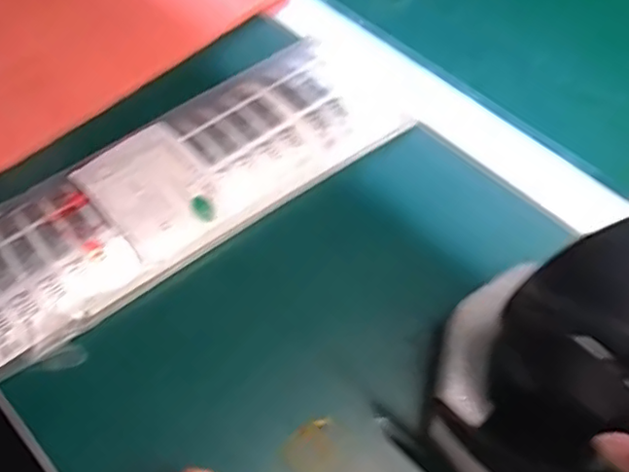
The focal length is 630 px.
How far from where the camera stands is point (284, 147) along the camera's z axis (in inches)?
17.31

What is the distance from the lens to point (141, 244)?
0.392m

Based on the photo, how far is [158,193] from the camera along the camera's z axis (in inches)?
15.85

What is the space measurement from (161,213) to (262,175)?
0.074 m

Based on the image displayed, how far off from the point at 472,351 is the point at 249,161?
0.604 feet

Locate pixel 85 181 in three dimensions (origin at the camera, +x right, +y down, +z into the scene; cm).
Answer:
(-15.4, -3.7, 40.4)

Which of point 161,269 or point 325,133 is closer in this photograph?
point 161,269

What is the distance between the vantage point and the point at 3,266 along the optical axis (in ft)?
1.196

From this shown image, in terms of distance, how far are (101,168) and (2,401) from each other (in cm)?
16.2

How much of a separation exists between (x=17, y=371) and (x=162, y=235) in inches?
4.84

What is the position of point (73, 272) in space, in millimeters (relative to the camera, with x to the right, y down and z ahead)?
(-150, 23, 372)

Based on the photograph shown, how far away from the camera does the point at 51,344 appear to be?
361mm

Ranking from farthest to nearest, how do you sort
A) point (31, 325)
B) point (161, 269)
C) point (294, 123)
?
1. point (294, 123)
2. point (161, 269)
3. point (31, 325)

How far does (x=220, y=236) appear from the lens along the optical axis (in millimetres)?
415

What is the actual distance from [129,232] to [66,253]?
0.042 m

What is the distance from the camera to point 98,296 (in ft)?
1.234

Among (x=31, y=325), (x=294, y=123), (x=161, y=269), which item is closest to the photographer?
(x=31, y=325)

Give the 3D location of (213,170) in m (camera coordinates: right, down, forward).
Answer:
(-0.069, -0.044, 0.418)

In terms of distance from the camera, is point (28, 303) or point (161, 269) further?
point (161, 269)

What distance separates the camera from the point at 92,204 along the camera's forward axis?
0.392m

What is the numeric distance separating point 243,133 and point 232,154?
0.062 ft

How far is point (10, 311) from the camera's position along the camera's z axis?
35.3 cm

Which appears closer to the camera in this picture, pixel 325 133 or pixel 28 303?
pixel 28 303
